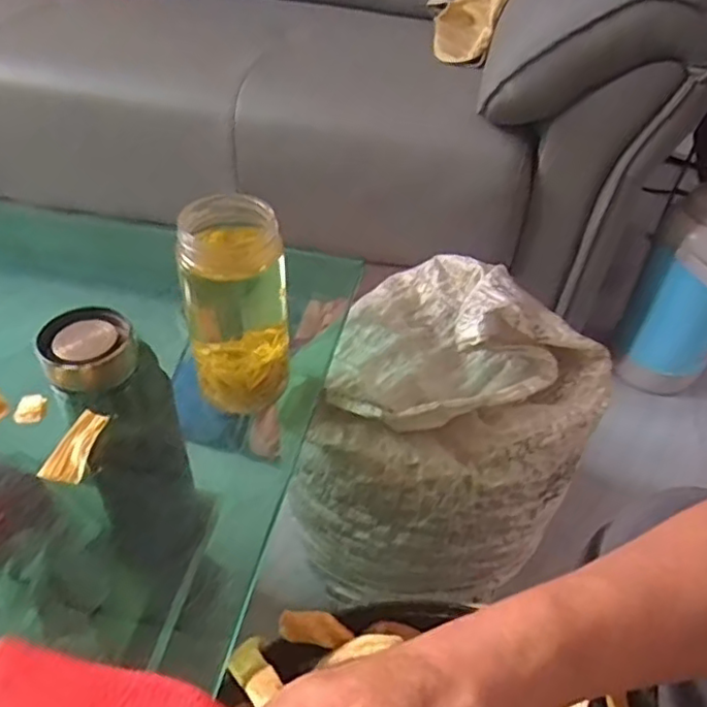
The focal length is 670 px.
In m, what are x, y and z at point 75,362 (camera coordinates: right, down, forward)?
(-0.208, 0.007, 0.512)

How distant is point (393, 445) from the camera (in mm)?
660

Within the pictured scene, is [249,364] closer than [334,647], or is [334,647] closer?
[334,647]

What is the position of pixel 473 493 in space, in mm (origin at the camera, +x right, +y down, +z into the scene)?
(120, 139, 665)

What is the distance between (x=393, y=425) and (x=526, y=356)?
168 millimetres

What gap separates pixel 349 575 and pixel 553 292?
2.238ft

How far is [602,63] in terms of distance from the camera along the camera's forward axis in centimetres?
80.0

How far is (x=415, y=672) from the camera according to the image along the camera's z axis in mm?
246

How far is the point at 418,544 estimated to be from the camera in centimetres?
70.5

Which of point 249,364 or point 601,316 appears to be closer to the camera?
point 249,364

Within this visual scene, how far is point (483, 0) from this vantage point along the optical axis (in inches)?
47.19

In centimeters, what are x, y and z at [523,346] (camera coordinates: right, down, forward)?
(18.0, -0.8, 69.8)

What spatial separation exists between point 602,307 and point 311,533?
0.828 metres

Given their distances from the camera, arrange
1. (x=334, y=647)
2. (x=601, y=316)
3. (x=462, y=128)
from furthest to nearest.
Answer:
1. (x=601, y=316)
2. (x=462, y=128)
3. (x=334, y=647)

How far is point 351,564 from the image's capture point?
0.771 m

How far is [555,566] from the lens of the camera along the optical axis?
92.5cm

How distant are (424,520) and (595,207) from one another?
0.658m

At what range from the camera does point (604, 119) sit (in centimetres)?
88.7

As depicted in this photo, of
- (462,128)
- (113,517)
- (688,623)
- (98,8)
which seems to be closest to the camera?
(688,623)

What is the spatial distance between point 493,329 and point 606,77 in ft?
1.330

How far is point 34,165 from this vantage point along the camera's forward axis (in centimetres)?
103.3

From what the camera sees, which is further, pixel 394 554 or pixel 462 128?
pixel 462 128

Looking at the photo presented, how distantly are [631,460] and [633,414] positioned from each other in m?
0.093
